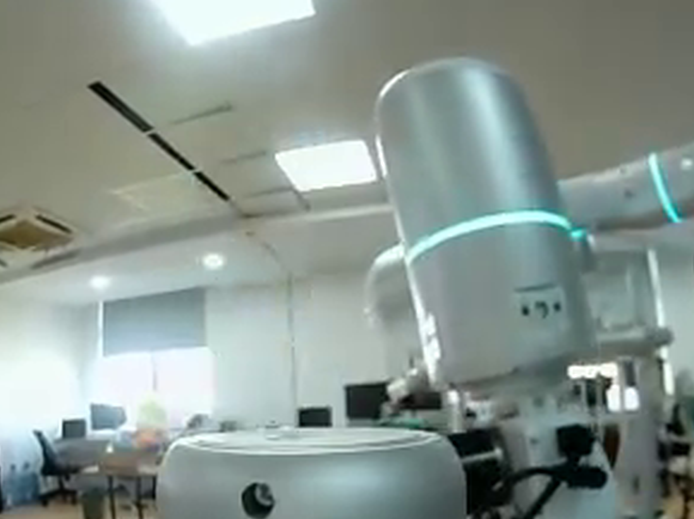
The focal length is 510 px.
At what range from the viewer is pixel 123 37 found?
203.3 centimetres

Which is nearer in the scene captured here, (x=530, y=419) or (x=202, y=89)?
(x=530, y=419)

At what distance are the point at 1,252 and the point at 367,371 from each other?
12.407 ft

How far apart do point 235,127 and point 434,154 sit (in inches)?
113.86

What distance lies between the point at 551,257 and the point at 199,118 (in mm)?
2850

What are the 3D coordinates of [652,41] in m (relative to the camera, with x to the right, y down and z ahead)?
(1.559, -1.232, 2.134)

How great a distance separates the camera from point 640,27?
80.80 inches

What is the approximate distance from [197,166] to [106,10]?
1.575 metres

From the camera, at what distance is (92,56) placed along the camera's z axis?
2096mm

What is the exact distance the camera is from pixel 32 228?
377.5 cm

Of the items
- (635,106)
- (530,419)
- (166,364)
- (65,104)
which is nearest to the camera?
(530,419)

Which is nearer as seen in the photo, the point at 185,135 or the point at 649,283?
the point at 185,135

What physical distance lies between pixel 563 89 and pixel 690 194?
2.436m

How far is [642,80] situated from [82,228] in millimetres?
4303

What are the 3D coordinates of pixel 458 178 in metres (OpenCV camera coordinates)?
(0.057, -0.043, 0.256)

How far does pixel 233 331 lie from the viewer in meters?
5.022

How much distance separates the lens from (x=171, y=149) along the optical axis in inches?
121.24

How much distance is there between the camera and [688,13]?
1.859 metres

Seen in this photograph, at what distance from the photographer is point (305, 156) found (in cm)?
335.6

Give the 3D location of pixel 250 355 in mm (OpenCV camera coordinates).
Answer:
(-967, 942, 4930)

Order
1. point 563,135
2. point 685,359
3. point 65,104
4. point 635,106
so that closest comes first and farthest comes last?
point 65,104 < point 635,106 < point 563,135 < point 685,359

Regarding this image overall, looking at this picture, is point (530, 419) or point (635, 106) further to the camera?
point (635, 106)

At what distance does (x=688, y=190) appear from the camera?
0.552 m
